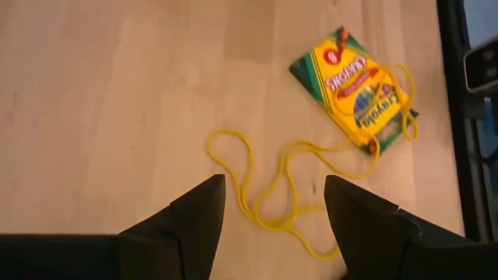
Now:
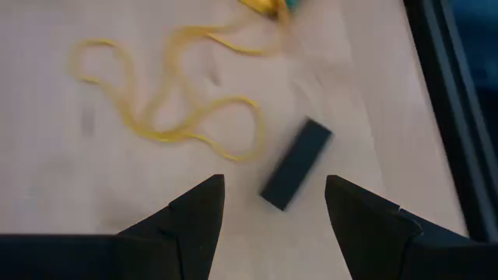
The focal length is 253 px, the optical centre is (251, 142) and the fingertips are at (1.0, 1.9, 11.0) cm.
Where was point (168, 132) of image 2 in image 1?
[271, 222]
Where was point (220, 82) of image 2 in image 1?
[318, 191]
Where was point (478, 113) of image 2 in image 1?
out of view
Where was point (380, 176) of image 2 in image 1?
out of view
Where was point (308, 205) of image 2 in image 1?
out of view
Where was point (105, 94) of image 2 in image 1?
[226, 174]
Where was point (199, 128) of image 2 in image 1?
[296, 225]
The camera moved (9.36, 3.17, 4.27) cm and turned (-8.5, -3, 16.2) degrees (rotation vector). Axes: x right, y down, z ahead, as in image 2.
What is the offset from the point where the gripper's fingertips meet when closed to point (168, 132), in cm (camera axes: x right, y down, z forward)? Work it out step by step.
In image 1: (271, 222)
Lens distortion: small
Corrected for the turn = (271, 222) rotated by (8.5, 3, -16.2) degrees = (299, 173)
Disparity in x = 299 − 168 = 131 px
Pixels from centre = 299 − 251 = 48 px
Depth = (focal length × move right − pixels from centre × move ahead) / disparity = (253 × 9.36 − 48 × 4.27) / 131 = (2368.08 − 204.96) / 131 = 2163.12 / 131 = 16.5 cm
Right of the camera = (x − centre x) × depth / focal length = (168 − 251) × 16.5 / 253 = -5.4 cm
Down from the camera = (y − centre y) × depth / focal length = (132 − 142) × 16.5 / 253 = -0.7 cm
Offset = (right, down, depth) − fingertips = (-5.4, -0.7, 16.5) − (1.0, 1.9, 11.0) = (-6.4, -2.6, 5.5) cm
Would closing now pinch that exact spot? no
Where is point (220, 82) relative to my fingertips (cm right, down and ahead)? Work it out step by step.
In image 1: (318, 191)
Lens distortion: small
Corrected for the turn = (318, 191) rotated by (8.5, 3, -16.2) degrees = (337, 131)
Disparity in x = 337 − 220 = 117 px
Pixels from centre = 337 − 251 = 86 px
Depth = (focal length × move right − pixels from centre × move ahead) / disparity = (253 × 9.36 − 86 × 4.27) / 117 = (2368.08 − 367.22) / 117 = 2000.86 / 117 = 17.1 cm
Right of the camera = (x − centre x) × depth / focal length = (220 − 251) × 17.1 / 253 = -2.1 cm
Down from the camera = (y − centre y) × depth / focal length = (82 − 142) × 17.1 / 253 = -4.1 cm
Offset = (right, down, depth) − fingertips = (-2.1, -4.1, 17.1) − (1.0, 1.9, 11.0) = (-3.1, -6.0, 6.1) cm
Would closing now pinch that exact spot? no
